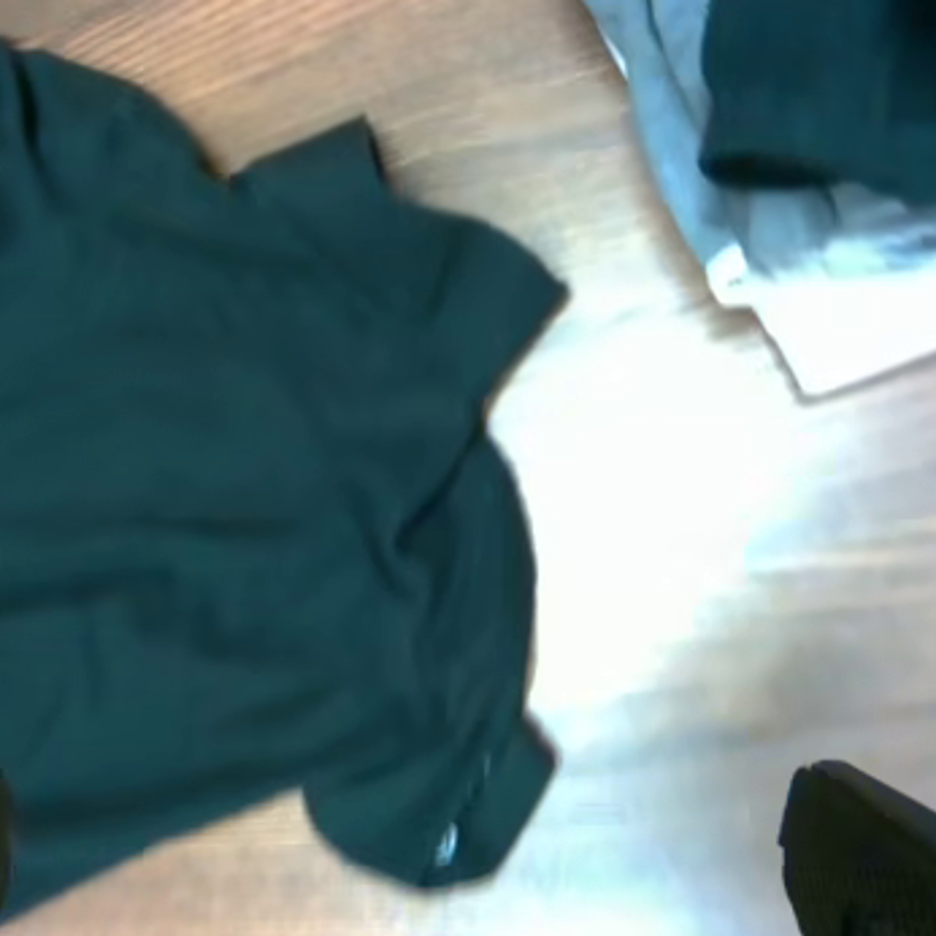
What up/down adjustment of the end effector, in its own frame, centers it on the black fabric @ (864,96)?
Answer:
up: 0.069 m
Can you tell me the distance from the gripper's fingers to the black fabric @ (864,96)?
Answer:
about 0.263 m
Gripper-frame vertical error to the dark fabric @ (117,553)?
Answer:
down: 0.162 m
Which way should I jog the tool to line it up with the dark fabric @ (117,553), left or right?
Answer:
left
